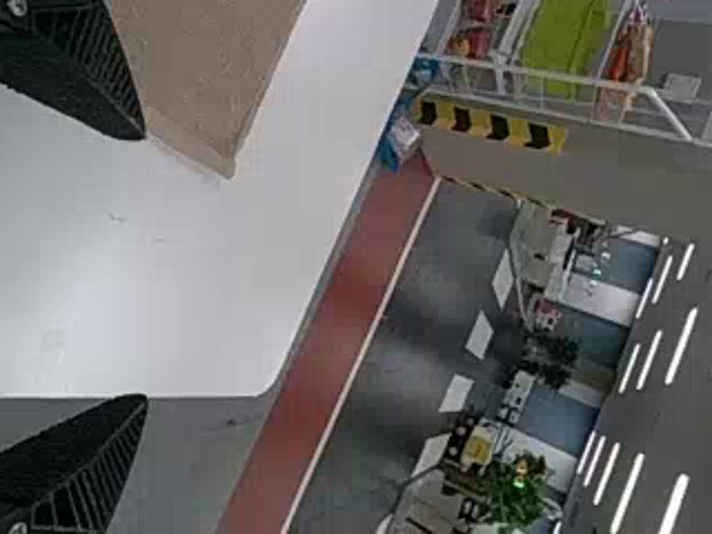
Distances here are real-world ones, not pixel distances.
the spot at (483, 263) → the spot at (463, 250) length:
1162 millimetres.
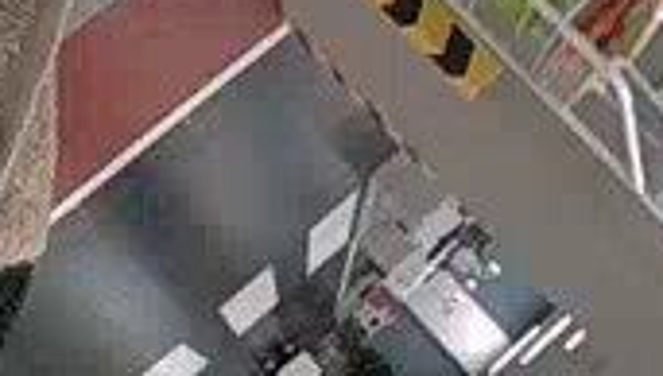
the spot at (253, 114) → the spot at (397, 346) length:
10945 millimetres.
